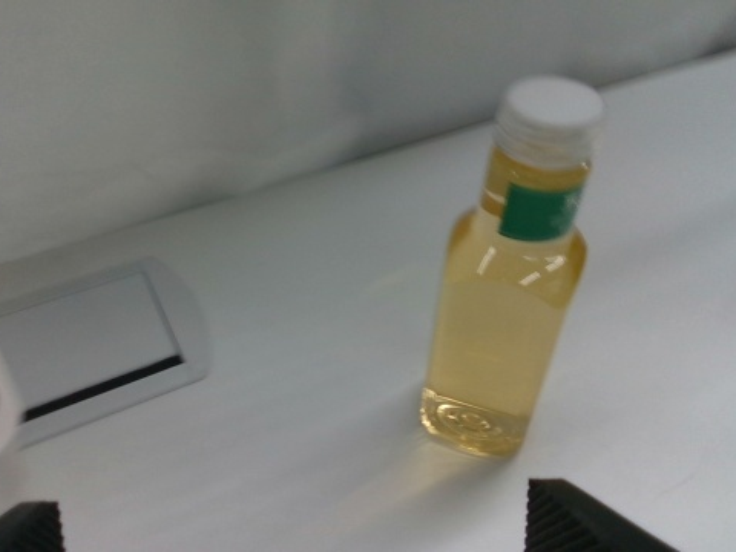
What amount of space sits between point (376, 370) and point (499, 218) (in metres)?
0.176

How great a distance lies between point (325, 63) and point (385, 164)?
0.104 meters

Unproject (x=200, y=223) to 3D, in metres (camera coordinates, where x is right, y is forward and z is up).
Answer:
(-0.127, 0.521, 0.040)

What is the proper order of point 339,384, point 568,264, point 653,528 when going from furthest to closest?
point 339,384 → point 653,528 → point 568,264

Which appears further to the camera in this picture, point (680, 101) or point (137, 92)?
point (680, 101)

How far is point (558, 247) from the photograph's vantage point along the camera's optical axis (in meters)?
0.284

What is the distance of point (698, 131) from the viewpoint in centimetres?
57.0

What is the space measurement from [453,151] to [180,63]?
0.238 m

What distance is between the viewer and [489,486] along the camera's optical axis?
37.3 cm

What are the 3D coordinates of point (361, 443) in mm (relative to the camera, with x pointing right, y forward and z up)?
(-4, 391, -94)

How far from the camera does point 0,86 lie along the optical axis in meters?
0.393

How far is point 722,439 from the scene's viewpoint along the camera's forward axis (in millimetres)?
393

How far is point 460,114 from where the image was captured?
0.620m

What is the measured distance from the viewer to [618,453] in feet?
1.272

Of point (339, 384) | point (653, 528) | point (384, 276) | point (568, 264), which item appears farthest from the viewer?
point (384, 276)

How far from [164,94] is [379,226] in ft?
0.590

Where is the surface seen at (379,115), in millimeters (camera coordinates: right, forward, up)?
(9, 570, 131)

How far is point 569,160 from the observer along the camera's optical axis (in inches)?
9.87

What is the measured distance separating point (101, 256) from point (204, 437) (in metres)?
0.174

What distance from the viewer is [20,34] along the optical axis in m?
0.381

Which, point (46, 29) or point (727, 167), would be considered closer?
point (46, 29)

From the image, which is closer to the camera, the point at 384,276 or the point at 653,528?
the point at 653,528

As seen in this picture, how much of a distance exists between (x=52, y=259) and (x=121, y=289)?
6.0cm
